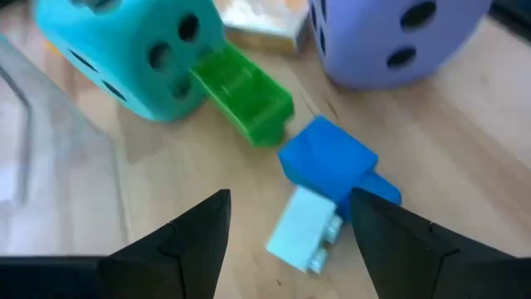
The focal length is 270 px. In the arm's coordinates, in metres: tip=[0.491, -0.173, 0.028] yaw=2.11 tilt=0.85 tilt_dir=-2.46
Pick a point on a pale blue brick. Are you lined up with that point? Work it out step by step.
Pale blue brick: pixel (303, 230)
Spot straight below the gripper: (294, 207)
Gap right in the image ≈ 0.003 m
Gap up in the image ≈ -0.011 m
Image right, in the arm's axes = (cos(yaw), sin(yaw)) = (cos(2.11), sin(2.11)) = (-0.513, 0.858)
Image up, in the arm's axes = (-sin(yaw), cos(yaw)) = (-0.858, -0.513)
Move = gap right * image right + gap up * image up = 0.003 * (-0.513, 0.858) + (-0.011) * (-0.858, -0.513) = (0.008, 0.008) m
New position = tip + move = (0.491, -0.173) + (0.008, 0.008) = (0.499, -0.165) m
Length of the move = sqrt(0.008^2 + 0.008^2) = 0.011 m
Lined up (within 0.02 m)? 0.011 < 0.02, so yes
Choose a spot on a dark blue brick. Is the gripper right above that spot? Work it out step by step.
Dark blue brick: pixel (326, 162)
Spot straight below the gripper: (294, 207)
Gap right in the image ≈ 0.016 m
Gap up in the image ≈ 0.019 m
Image right, in the arm's axes = (cos(yaw), sin(yaw)) = (cos(2.11), sin(2.11)) = (-0.513, 0.858)
Image up, in the arm's axes = (-sin(yaw), cos(yaw)) = (-0.858, -0.513)
Move = gap right * image right + gap up * image up = 0.016 * (-0.513, 0.858) + 0.019 * (-0.858, -0.513) = (-0.025, 0.004) m
New position = tip + move = (0.491, -0.173) + (-0.025, 0.004) = (0.466, -0.169) m
Length of the move = sqrt((-0.025)^2 + 0.004^2) = 0.025 m
Lined up (within 0.02 m)? 0.025 >= 0.02, so no
